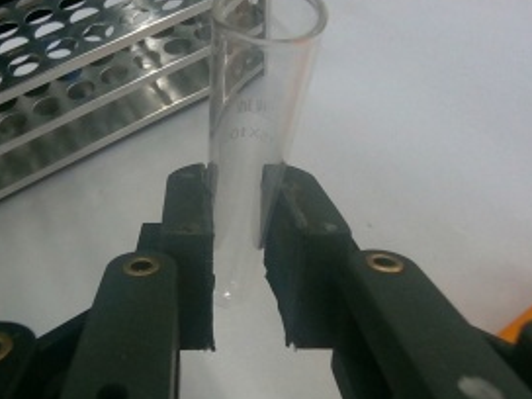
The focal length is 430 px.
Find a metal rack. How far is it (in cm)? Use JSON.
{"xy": [92, 47], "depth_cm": 24.0}
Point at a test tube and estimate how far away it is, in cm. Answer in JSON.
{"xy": [268, 14], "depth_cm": 6.6}
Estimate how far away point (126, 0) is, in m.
0.268
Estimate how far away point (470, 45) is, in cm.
30.5
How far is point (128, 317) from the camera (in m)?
0.061
